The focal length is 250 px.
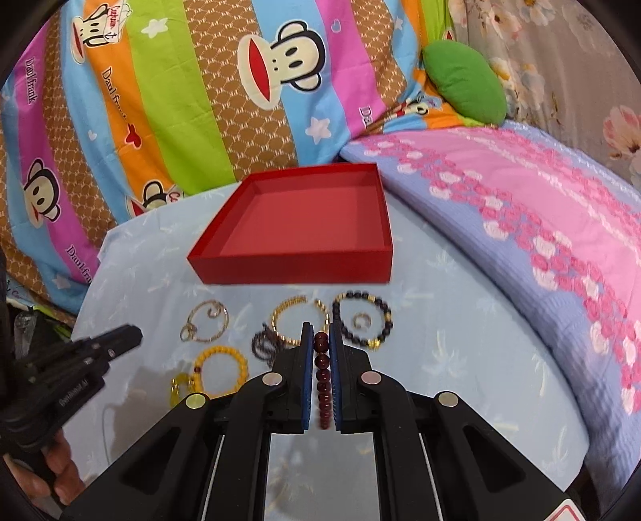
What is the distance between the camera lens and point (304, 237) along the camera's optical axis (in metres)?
0.348

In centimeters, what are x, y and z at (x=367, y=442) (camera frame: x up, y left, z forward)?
(-13.3, -3.5, 15.6)

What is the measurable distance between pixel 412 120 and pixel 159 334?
2.353 feet

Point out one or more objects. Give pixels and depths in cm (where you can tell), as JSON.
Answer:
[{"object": "dark red bead bracelet", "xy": [322, 376]}, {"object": "striped cartoon-monkey quilt", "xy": [160, 100], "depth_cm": 34.0}, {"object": "green cushion", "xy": [464, 80], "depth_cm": 50.5}, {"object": "open red box", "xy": [304, 224], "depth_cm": 36.9}, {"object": "gold bracelet", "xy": [298, 318]}, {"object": "thin gold bangle", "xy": [206, 320]}]

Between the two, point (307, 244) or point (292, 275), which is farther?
point (307, 244)

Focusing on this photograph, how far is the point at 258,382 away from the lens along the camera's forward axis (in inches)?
2.97

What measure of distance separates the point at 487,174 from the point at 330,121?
0.341 metres

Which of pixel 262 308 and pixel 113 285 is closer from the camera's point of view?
pixel 262 308

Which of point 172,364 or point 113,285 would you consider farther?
point 113,285

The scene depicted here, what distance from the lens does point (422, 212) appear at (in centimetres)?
33.2

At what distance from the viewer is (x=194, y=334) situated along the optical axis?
254 millimetres

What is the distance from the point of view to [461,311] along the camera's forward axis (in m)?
0.224

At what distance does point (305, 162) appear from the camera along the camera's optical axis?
1.670 ft

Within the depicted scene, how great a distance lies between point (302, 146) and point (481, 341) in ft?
1.566

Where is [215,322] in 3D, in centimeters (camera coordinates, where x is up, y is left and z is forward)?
(-6.0, 12.2, 26.3)

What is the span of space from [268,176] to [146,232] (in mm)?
304

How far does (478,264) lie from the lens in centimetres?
25.3

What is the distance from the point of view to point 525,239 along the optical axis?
0.766 ft
